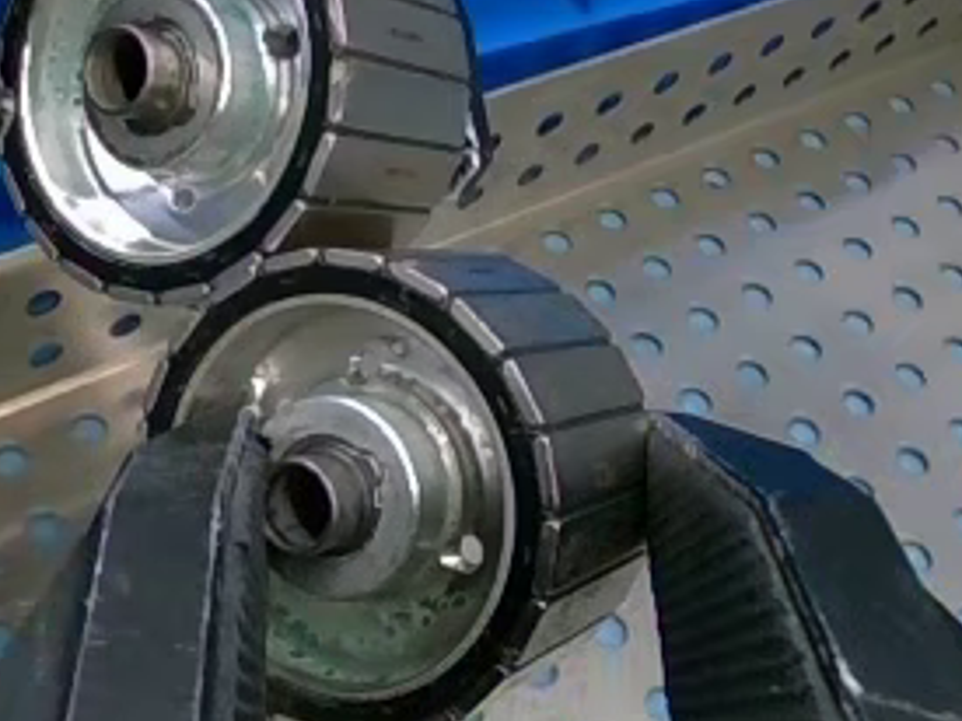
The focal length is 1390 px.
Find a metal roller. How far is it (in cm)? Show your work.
Location: (453, 411)
Edge pixels: (326, 253), (510, 669)
Size in the image = sqrt((510 - 326)^2 + (669 - 253)^2) = 455 px
Physical size ≈ 3.3 cm
Depth = focal length * physical size / size in the image = 1390 * 3.3 / 455 = 10.1 cm
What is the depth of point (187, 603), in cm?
7.2
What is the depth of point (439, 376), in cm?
10.0
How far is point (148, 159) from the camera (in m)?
0.119
